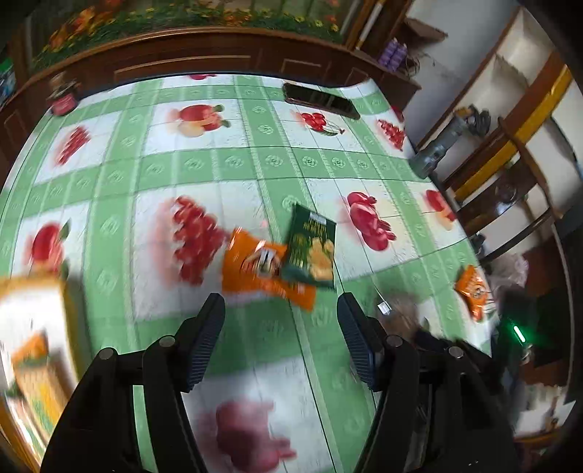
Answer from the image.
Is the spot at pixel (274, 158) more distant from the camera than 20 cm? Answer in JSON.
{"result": true}
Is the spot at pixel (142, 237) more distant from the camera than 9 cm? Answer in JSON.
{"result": true}
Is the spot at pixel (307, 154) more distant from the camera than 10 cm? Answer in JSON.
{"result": true}
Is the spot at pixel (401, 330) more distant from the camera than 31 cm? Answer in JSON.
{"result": false}
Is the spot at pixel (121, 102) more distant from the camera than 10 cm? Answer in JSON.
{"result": true}
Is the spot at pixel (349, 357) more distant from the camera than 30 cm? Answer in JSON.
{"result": false}
